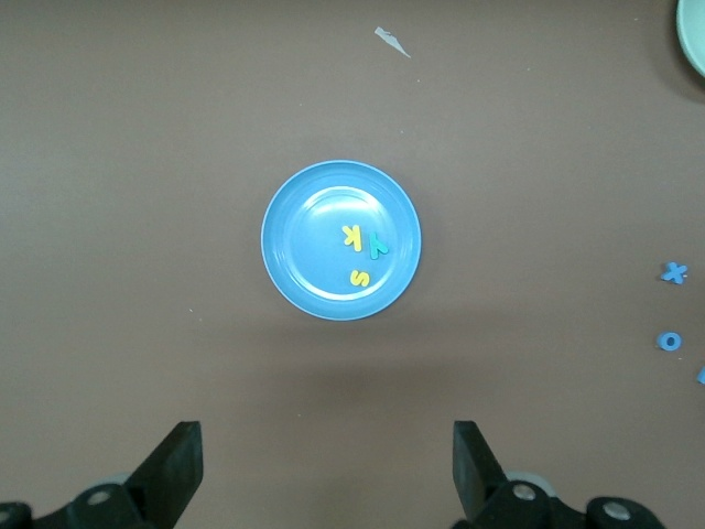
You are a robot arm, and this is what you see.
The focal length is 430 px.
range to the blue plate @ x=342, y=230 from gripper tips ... 39.2 cm
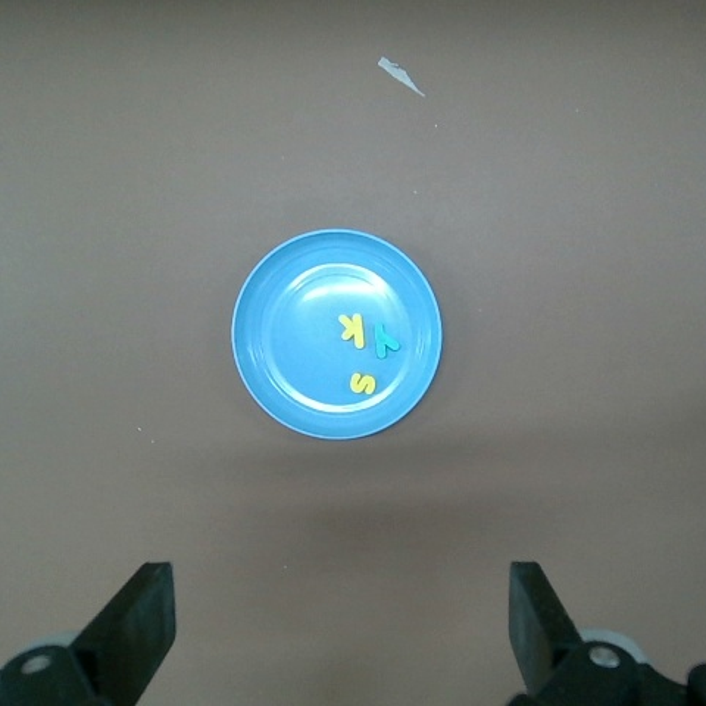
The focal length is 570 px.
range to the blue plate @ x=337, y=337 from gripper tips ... 39.7 cm
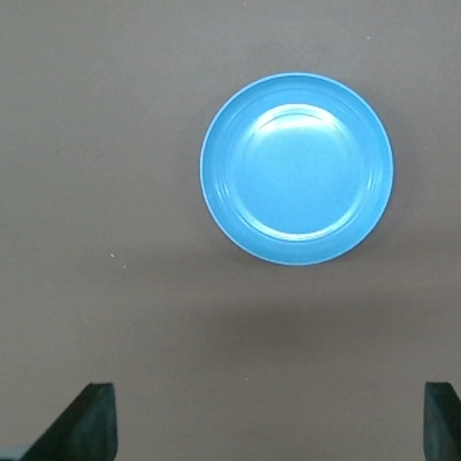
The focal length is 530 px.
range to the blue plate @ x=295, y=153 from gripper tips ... 40.1 cm
